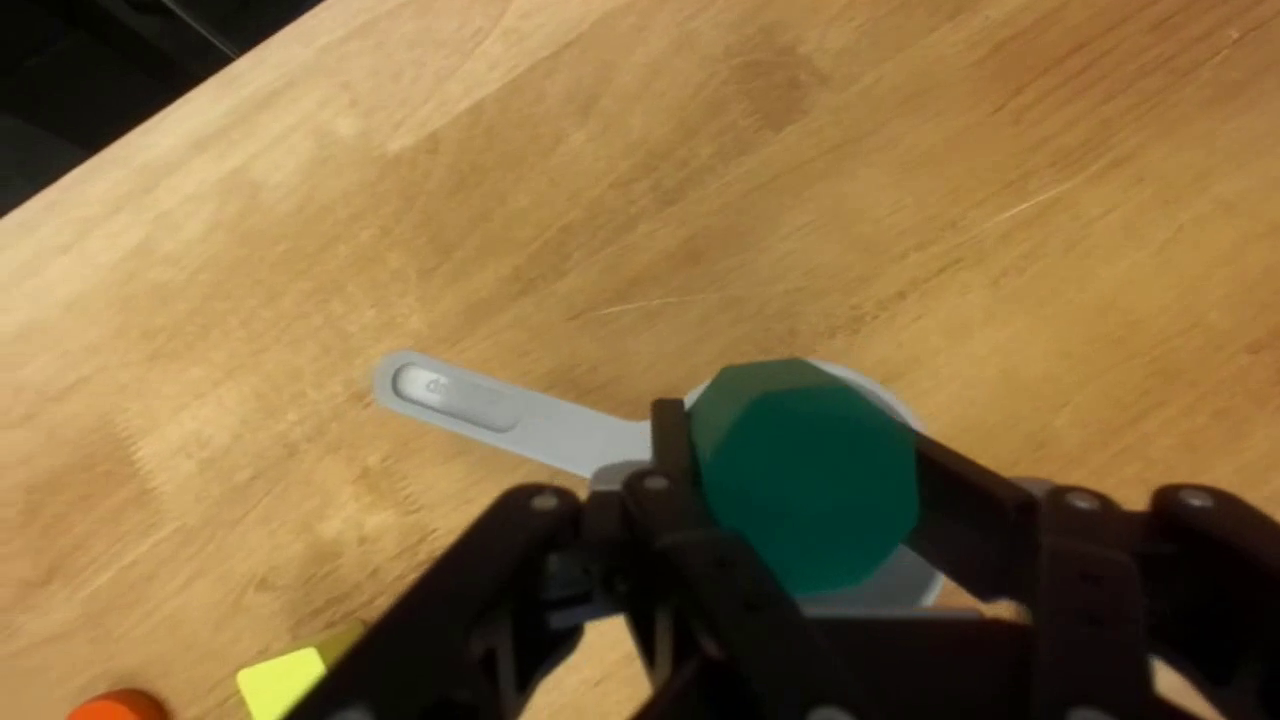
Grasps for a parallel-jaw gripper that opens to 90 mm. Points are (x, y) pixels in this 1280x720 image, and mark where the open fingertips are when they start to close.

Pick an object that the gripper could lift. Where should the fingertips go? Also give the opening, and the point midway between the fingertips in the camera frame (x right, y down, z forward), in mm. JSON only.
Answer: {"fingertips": [[483, 468], [523, 350]], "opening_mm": 41, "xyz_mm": [-46, 15, 243]}

